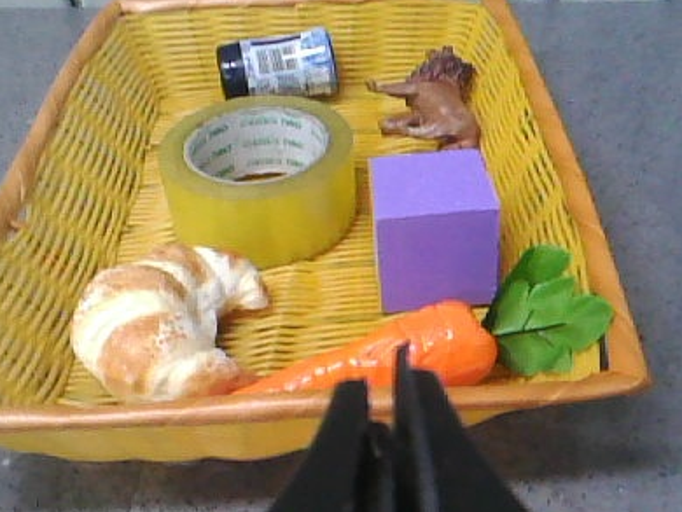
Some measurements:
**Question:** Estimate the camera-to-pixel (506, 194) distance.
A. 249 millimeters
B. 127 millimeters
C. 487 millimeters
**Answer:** C

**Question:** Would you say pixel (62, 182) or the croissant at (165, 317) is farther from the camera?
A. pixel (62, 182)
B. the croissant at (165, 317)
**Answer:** A

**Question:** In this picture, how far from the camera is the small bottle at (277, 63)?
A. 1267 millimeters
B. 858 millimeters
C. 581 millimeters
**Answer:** C

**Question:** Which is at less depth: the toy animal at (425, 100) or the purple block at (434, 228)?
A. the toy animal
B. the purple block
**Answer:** B

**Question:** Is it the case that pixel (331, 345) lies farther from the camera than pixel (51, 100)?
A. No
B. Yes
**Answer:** A

